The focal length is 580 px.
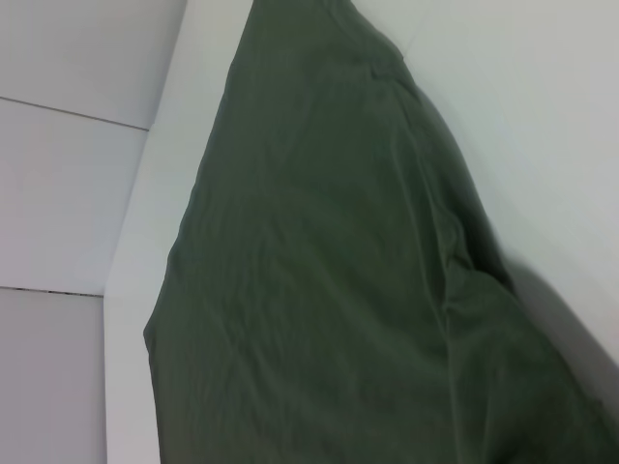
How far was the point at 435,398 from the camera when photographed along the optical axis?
0.26 metres

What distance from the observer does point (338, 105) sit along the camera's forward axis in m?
0.38

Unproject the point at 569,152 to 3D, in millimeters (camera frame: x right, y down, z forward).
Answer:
(93, -30, 216)

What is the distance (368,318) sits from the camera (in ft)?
1.03

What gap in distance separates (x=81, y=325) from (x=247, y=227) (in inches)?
29.59

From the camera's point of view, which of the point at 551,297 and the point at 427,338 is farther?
the point at 427,338

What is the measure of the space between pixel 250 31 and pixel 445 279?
0.40 metres

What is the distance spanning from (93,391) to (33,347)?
0.13m

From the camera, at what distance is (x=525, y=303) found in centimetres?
22.4

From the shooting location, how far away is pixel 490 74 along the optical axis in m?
0.26

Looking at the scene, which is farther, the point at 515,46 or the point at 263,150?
the point at 263,150

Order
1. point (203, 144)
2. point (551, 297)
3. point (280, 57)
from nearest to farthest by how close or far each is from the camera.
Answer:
point (551, 297), point (280, 57), point (203, 144)

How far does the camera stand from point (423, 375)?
0.876 ft

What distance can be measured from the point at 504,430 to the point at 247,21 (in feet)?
1.57

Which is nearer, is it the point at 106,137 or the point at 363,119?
the point at 363,119

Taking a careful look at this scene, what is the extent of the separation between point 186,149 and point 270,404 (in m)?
0.42

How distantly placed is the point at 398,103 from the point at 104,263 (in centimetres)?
94.9

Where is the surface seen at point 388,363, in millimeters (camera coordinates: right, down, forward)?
(36, 65, 292)

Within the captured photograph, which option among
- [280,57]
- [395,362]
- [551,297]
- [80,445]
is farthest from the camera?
[80,445]

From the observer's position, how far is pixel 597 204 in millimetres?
202

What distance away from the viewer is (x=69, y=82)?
88.1 cm

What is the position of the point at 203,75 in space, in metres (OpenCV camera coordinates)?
(-0.135, -0.191, 0.710)

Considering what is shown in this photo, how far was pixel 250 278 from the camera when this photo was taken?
1.574 feet
